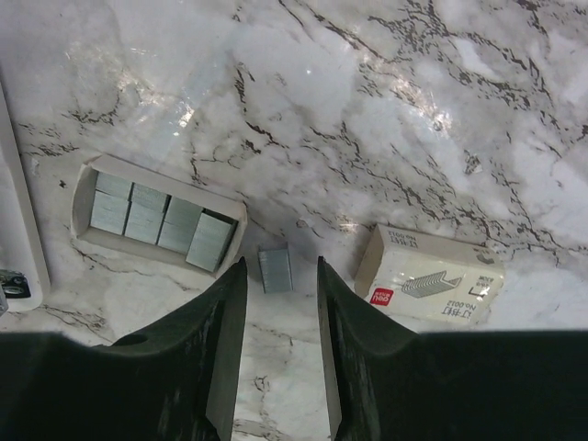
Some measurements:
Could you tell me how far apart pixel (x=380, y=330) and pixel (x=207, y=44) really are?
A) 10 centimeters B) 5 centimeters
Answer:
A
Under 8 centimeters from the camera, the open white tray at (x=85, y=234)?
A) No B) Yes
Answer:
A
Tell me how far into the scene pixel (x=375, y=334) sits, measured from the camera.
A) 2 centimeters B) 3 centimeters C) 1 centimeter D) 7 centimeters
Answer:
D
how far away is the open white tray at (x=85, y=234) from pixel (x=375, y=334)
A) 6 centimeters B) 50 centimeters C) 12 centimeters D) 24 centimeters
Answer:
C
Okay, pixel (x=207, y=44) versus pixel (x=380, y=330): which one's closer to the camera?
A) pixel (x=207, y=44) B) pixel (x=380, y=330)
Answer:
B
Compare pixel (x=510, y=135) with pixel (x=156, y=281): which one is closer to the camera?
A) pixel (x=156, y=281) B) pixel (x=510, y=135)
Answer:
B
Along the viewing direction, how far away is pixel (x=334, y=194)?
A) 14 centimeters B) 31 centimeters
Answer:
A
